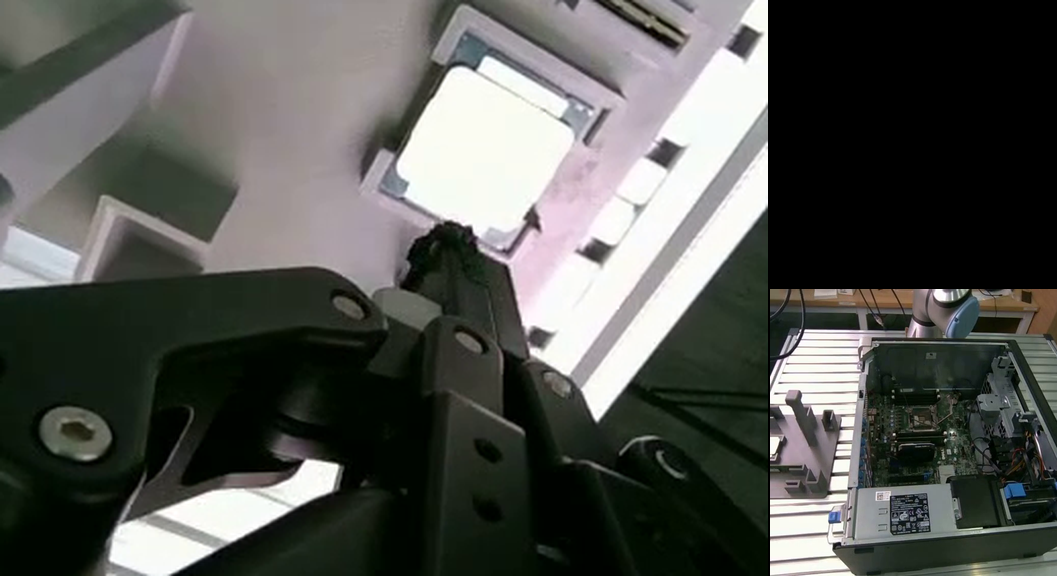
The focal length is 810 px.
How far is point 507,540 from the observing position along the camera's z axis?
0.267ft

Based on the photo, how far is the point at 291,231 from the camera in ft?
0.909

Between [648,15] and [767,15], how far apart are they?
53mm

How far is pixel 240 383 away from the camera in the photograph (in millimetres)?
108

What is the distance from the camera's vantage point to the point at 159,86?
25.5 cm

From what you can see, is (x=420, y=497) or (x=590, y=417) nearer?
(x=420, y=497)

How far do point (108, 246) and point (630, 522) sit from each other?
0.644 feet

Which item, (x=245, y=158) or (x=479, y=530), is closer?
(x=479, y=530)

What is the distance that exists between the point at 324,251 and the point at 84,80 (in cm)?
11.5

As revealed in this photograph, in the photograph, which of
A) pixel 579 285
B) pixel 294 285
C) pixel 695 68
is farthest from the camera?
pixel 579 285

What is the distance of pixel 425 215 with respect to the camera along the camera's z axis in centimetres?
25.7

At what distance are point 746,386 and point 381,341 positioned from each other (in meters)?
1.303

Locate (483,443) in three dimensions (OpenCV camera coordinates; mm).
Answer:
(12, 19, 97)

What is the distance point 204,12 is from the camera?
9.65 inches

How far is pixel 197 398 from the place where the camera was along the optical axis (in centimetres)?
10.1

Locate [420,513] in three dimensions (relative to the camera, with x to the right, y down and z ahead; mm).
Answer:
(4, 23, 82)

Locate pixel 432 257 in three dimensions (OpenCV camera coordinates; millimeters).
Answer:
(10, -6, 165)

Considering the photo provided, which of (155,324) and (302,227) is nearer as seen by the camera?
(155,324)

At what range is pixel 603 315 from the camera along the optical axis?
29.3cm

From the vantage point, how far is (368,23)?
24.4cm

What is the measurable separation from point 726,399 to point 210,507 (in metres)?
1.123

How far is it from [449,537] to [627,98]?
0.659 feet

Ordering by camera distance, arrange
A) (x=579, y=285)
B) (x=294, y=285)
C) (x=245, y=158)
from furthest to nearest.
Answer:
(x=579, y=285) → (x=245, y=158) → (x=294, y=285)
